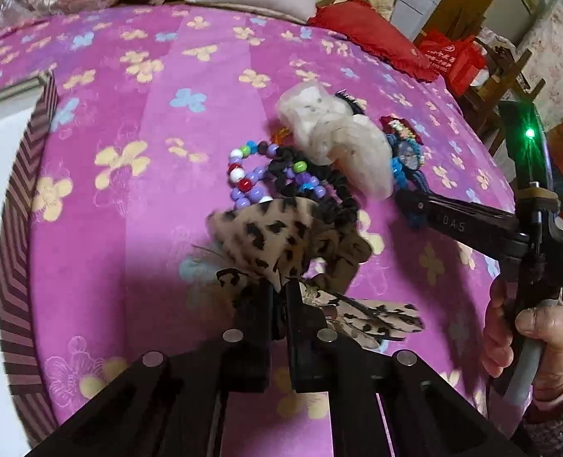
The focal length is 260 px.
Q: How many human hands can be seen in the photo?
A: There is one human hand in view.
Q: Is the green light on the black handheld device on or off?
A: On
Q: distance camera the spot at (495, 239)
A: 11.3 centimeters.
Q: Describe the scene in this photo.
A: A gripper with dark jaws reaches over a surface covered in purple cloth with a flower pattern, where a small pile of hair accessories and beads lies. On the right, a hand holds a black handheld device with a green light, and a red bag and wooden furniture can be seen in the background.
